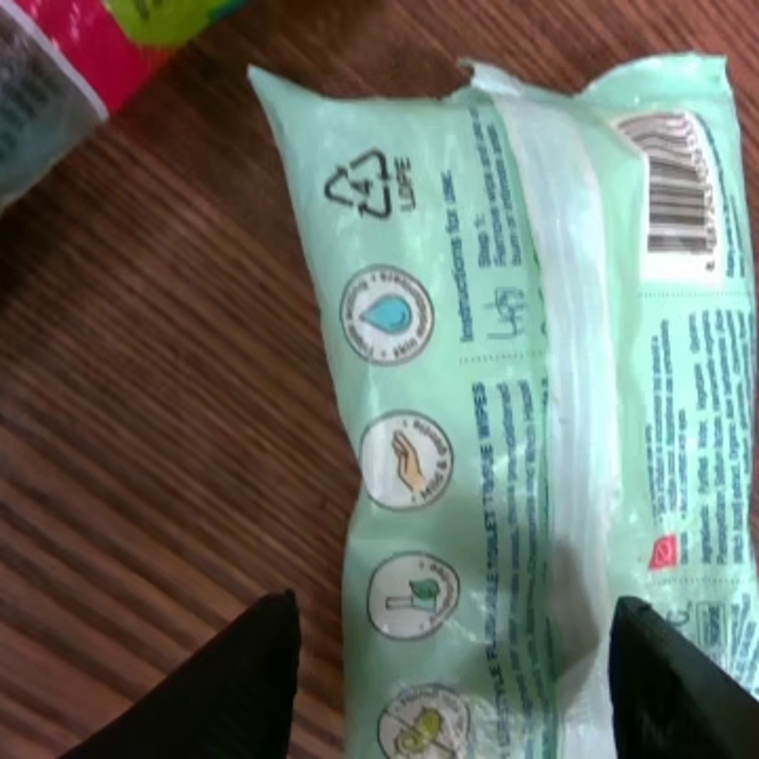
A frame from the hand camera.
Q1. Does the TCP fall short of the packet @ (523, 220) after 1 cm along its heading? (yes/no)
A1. yes

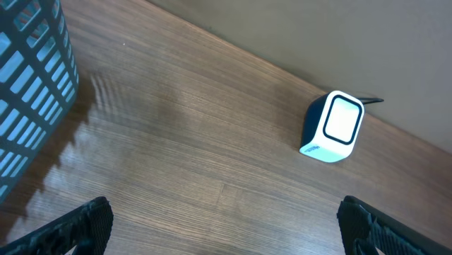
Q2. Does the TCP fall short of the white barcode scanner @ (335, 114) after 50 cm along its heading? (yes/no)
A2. no

